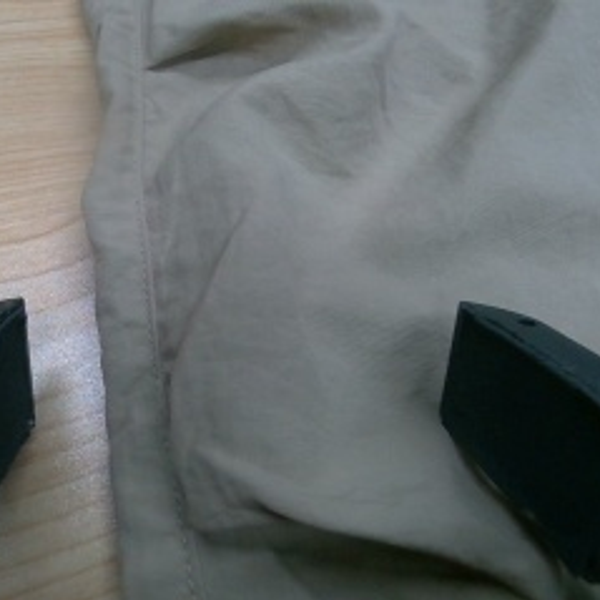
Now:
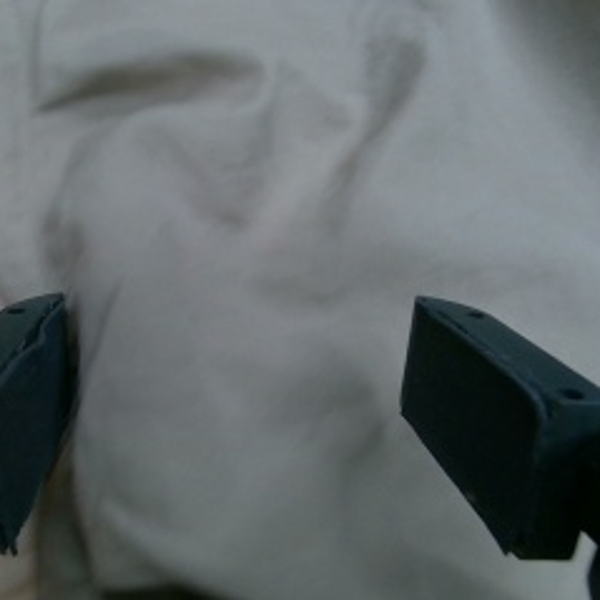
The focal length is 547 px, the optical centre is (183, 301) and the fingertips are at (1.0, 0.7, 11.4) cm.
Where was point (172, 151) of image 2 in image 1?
[283, 107]
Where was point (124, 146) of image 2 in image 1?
[234, 103]
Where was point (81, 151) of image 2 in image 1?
[191, 109]
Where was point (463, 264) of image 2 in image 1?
out of view
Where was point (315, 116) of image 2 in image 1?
[433, 71]
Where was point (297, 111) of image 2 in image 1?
[414, 66]
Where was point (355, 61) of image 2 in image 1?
[477, 18]
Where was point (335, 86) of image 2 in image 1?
[455, 42]
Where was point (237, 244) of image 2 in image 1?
[346, 198]
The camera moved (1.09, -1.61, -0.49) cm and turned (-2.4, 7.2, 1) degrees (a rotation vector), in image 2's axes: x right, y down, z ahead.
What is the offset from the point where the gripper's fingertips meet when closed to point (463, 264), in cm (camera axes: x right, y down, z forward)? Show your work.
Same point in image 1: out of view, so can't triangulate
Estimated depth: about 12.4 cm
Right of the camera = (x - centre x) * depth / focal length = (463 - 183) * 12.4 / 547 = 6.3 cm
Down from the camera = (y - centre y) * depth / focal length = (264 - 301) * 12.4 / 547 = -0.8 cm
Offset = (right, down, depth) - fingertips = (6.3, -0.8, 12.4) - (1.0, 0.7, 11.4) = (5.3, -1.5, 1.0) cm
If I closed now, would that point be between the fingertips? no
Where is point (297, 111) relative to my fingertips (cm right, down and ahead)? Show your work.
Same point in image 1: (414, 66)
Lens distortion: small
Corrected for the turn = (414, 66) rotated by (2.4, -7.2, -1) degrees = (336, 46)
Disparity in y = 46 - 111 = -65 px
Pixels from centre = 46 - 301 = -255 px
Depth = (focal length * move down - pixels from centre * move ahead) / disparity = (547 * (-1.61) - (-255) * (-0.49)) / (-65) = (-880.67 - 124.95) / (-65) = -1005.62 / (-65) = 15.5 cm
Right of the camera = (x - centre x) * depth / focal length = (297 - 183) * 15.5 / 547 = 3.2 cm
Down from the camera = (y - centre y) * depth / focal length = (111 - 301) * 15.5 / 547 = -5.4 cm
Offset = (right, down, depth) - fingertips = (3.2, -5.4, 15.5) - (1.0, 0.7, 11.4) = (2.2, -6.1, 4.1) cm
If I closed now, would that point be between the fingertips? no
